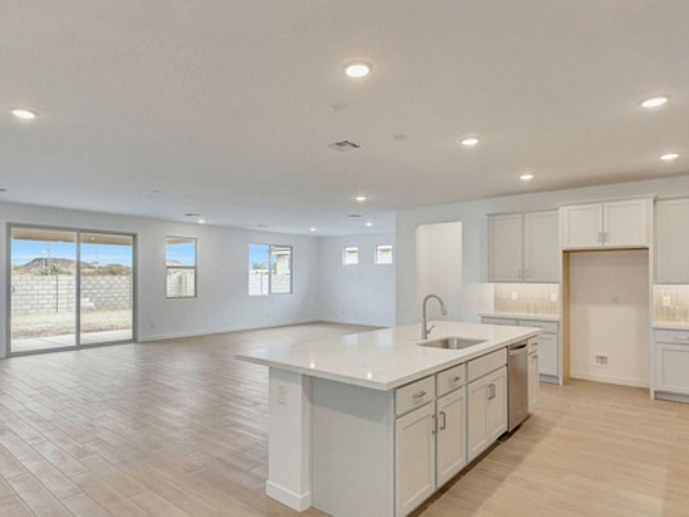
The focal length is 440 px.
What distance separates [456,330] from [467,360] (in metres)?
1.19

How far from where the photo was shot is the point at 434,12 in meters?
2.11

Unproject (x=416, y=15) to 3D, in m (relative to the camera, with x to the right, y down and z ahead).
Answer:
(0.33, -1.11, 2.13)

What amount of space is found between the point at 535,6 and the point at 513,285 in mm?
4993

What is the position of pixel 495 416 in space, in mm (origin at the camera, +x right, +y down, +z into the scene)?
(1181, 1253, 3508)

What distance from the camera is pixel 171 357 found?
742 cm

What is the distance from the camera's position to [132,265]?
9.02 m

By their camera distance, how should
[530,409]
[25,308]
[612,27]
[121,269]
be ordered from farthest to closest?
[121,269] → [25,308] → [530,409] → [612,27]

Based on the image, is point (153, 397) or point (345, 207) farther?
point (345, 207)

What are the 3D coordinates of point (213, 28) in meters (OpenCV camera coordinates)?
(-0.64, -1.11, 2.20)

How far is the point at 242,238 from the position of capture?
11235 mm

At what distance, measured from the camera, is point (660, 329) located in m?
5.13

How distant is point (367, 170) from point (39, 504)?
411 cm

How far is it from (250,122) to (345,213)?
4.92 meters

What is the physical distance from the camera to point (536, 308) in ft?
20.9

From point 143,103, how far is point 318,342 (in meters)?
2.13

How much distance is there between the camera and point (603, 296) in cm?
602

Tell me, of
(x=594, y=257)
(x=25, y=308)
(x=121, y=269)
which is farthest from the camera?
(x=121, y=269)

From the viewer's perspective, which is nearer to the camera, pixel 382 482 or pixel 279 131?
pixel 382 482

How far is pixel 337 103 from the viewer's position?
10.3ft

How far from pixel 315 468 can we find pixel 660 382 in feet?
14.7

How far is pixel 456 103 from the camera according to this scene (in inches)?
125

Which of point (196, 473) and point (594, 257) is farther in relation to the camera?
point (594, 257)
